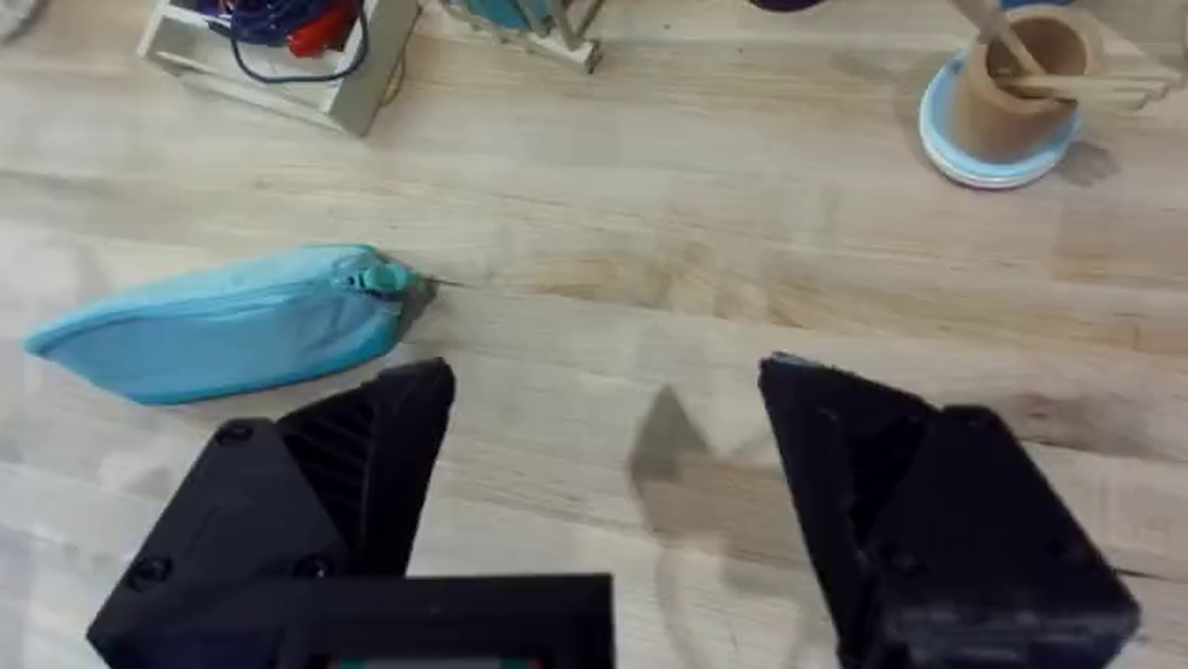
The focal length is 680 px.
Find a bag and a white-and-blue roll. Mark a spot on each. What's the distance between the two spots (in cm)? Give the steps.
Bag: pixel (221, 326), depth ≈ 39.7 cm
White-and-blue roll: pixel (942, 142), depth ≈ 38.1 cm
Offset across the image ≈ 42.6 cm
Depth offset = 39.7 − 38.1 = 1.6 cm
Total distance = √(offset across the image² + depth offset²) = √(42.6² + 1.6²) = 42.6 cm
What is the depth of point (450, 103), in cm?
48.4
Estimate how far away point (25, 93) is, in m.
0.586
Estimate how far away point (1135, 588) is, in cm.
33.9
